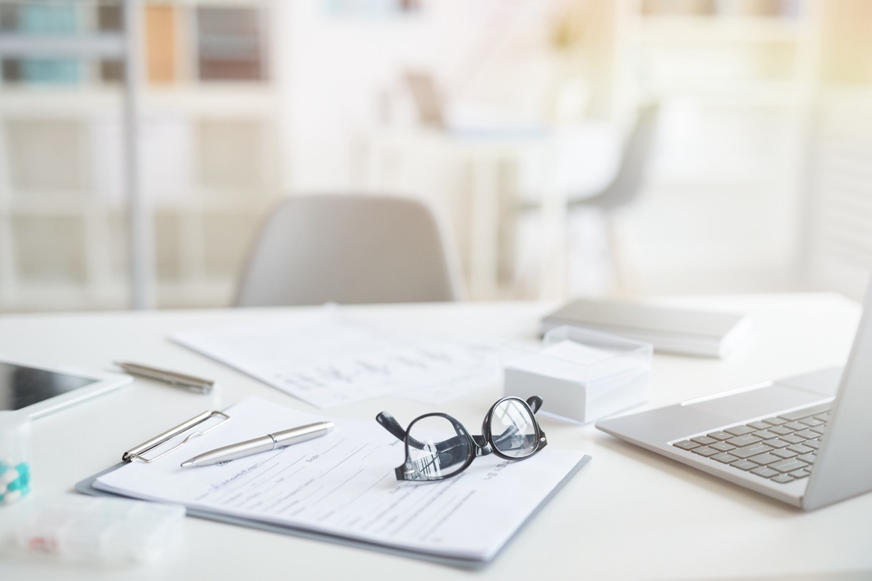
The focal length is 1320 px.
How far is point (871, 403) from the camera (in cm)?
83.4
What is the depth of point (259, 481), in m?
0.884
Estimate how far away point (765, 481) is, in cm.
87.8
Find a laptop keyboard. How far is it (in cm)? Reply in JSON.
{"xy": [766, 444], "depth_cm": 93.9}
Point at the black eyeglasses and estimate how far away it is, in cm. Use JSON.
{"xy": [461, 447], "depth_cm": 89.8}
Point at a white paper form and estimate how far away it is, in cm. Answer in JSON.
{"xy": [349, 485], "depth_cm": 87.7}
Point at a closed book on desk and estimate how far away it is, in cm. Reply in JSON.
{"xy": [657, 325], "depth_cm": 125.1}
